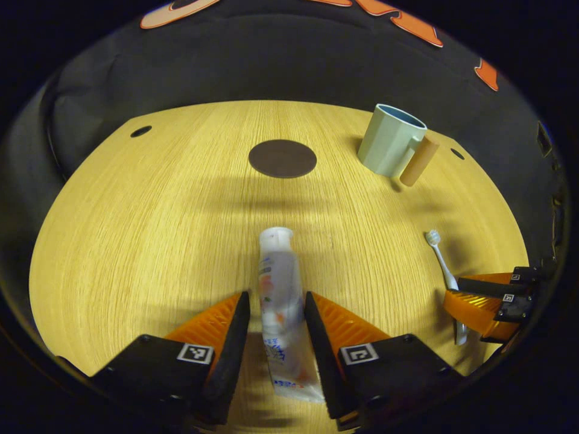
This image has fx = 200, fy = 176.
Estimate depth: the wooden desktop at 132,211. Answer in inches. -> I'd estimate 6.8 inches.
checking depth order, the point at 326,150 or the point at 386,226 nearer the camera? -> The point at 386,226, by the look of it.
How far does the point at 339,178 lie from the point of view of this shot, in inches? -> Close to 8.7 inches.
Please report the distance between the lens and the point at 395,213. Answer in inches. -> About 7.6 inches.
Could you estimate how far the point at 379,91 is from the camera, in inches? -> It's roughly 13.9 inches from the lens.
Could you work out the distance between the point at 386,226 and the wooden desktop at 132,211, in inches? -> Close to 11.2 inches.
